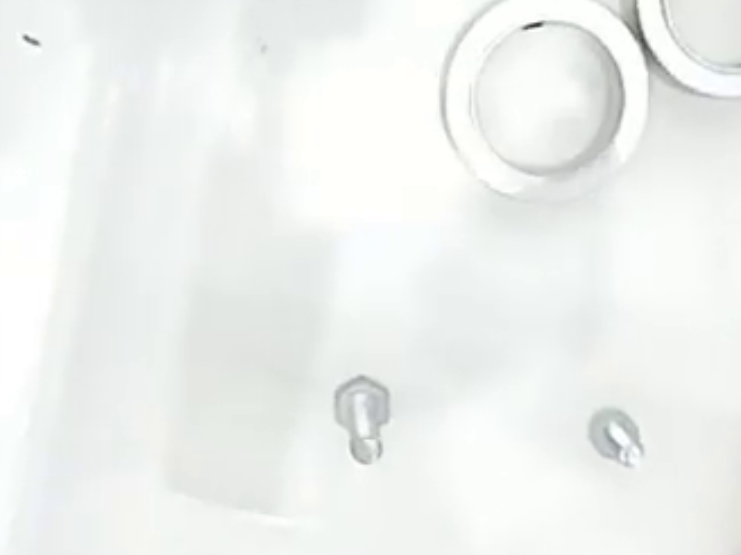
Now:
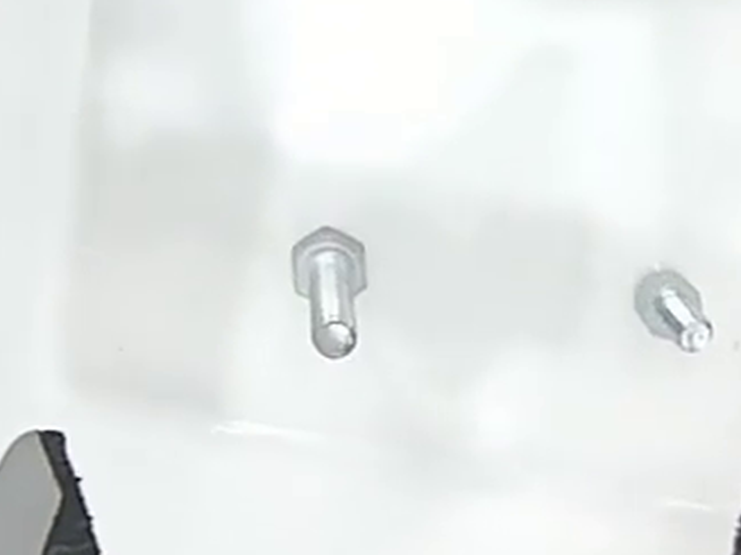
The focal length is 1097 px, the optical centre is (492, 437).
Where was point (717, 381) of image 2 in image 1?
[655, 490]
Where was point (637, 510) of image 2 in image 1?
out of view
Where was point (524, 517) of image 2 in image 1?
out of view
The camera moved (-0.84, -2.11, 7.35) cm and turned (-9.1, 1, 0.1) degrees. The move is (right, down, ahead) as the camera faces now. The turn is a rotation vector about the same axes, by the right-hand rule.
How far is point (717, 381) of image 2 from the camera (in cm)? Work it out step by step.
In image 1: (655, 490)
Lens distortion: small
Corrected for the turn = (655, 490) rotated by (9.1, -1, -0.1) degrees = (636, 315)
Shift in x = 636 - 717 = -81 px
Pixels from centre = 636 - 492 = 144 px
Depth = (focal length × move right - pixels from centre × move ahead) / shift = (1097 × (-0.84) - 144 × 7.35) / (-81) = (-921.48 - 1058.4) / (-81) = -1979.88 / (-81) = 24.4 cm
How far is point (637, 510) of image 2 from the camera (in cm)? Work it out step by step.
In image 1: out of view, so can't triangulate
Depth by eye ≈ 25.1 cm
